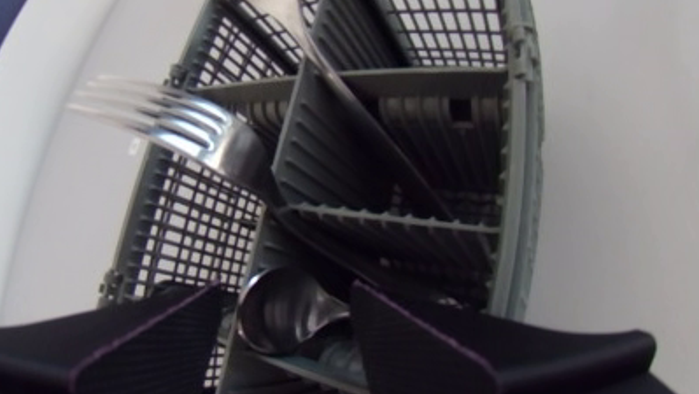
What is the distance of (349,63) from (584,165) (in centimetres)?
14.0

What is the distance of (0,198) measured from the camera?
42.8 cm

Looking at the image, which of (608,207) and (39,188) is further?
(39,188)

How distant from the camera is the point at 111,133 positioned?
0.39m

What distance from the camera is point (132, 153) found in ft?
1.19

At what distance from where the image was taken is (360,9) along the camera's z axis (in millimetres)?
166

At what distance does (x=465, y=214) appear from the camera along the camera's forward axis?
8.13 inches

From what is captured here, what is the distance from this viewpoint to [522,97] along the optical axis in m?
0.11

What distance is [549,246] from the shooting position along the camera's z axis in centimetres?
19.0

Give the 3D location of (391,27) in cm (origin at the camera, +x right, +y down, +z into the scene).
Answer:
(2.2, -8.1, 17.7)

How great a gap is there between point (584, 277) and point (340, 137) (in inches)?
5.65

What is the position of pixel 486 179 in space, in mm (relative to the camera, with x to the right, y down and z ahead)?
(68, -8, 190)

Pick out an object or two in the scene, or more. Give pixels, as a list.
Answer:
- spoon [289,345]

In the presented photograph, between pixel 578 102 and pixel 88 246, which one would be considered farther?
pixel 88 246

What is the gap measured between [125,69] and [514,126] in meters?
0.48

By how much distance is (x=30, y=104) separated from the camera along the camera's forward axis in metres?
0.45

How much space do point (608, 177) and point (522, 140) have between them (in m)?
0.12

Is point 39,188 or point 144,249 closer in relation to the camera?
point 144,249
